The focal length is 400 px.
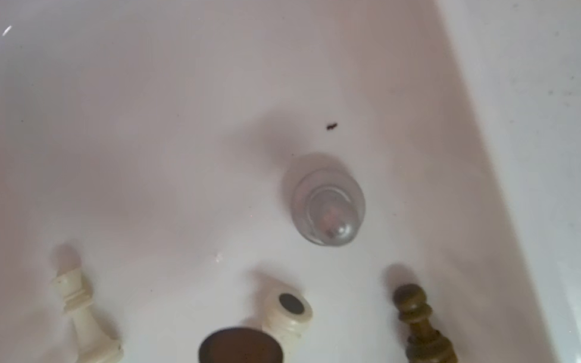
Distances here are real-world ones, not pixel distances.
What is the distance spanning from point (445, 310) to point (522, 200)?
0.147 feet

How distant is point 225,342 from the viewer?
0.088 metres

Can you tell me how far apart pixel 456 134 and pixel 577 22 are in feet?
0.160

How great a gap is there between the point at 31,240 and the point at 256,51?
0.113 meters

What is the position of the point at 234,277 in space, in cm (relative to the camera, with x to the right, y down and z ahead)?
(-2.3, 3.5, 15.2)

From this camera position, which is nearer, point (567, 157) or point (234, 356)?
point (234, 356)

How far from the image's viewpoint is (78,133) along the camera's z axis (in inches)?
5.80

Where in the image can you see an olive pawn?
(424, 336)

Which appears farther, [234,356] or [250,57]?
[250,57]

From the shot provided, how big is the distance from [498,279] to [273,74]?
0.348ft

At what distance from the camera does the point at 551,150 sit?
15.0 centimetres

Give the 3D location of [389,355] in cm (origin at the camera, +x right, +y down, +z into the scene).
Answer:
(3.6, 6.2, 15.4)

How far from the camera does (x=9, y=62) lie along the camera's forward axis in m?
0.141

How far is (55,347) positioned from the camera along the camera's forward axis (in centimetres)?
14.7

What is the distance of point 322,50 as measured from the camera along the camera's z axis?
0.474 ft

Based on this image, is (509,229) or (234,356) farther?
(509,229)

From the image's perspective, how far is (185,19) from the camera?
0.144 meters

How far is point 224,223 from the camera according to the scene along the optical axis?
0.150 meters
